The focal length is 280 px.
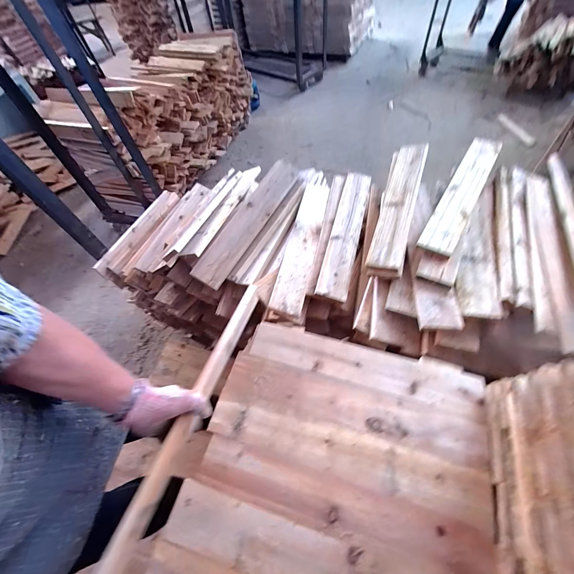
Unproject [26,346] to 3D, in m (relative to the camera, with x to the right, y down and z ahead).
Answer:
(-0.286, 0.066, 0.302)

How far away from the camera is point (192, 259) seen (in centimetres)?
87.7

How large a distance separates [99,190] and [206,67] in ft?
3.96

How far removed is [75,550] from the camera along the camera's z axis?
0.48 m

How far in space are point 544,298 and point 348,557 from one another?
619mm

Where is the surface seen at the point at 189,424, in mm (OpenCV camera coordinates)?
(-170, 239, 479)

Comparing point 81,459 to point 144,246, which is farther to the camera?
point 144,246

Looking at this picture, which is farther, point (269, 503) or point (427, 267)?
point (427, 267)

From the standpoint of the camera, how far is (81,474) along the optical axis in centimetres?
48.0

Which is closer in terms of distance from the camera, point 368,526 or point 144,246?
point 368,526

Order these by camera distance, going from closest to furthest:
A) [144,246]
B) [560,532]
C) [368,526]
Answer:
[560,532] → [368,526] → [144,246]

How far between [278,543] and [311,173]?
3.182 ft

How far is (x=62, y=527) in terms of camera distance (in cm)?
46.0

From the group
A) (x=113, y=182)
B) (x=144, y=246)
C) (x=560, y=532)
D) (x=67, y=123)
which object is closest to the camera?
(x=560, y=532)

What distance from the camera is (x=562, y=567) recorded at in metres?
0.32

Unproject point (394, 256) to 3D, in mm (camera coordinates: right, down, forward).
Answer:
(266, -75, 678)

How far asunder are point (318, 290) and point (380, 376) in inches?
9.78

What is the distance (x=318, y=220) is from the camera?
0.84 metres

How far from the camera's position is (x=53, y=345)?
1.072 ft

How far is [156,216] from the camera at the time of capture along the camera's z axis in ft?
4.23

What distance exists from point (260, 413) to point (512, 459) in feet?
1.37

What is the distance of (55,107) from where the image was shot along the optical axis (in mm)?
1565

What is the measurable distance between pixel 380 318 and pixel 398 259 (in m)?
0.15
